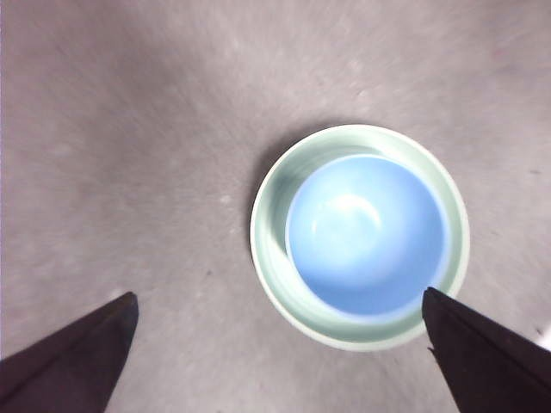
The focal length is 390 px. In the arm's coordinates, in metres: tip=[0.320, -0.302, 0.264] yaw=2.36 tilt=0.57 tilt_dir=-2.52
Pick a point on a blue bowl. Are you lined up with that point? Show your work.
Blue bowl: at (368, 245)
Spot straight below the gripper: (255, 292)
Offset right in the image ≈ 0.106 m
Offset up in the image ≈ 0.043 m
Image right, in the arm's axes = (cos(yaw), sin(yaw)) = (cos(2.36), sin(2.36)) = (-0.710, 0.704)
Image up, in the arm's axes = (-sin(yaw), cos(yaw)) = (-0.704, -0.710)
Move = offset right × image right + offset up × image up = 0.106 × (-0.710, 0.704) + 0.043 × (-0.704, -0.710) = (-0.106, 0.044) m
Goal = tip + move = (0.320, -0.302) + (-0.106, 0.044) = (0.214, -0.258) m
Length of the move = √((-0.106)² + 0.044²) = 0.115 m
Lined up (within 0.02 m)? 0.115 ≥ 0.02, so no
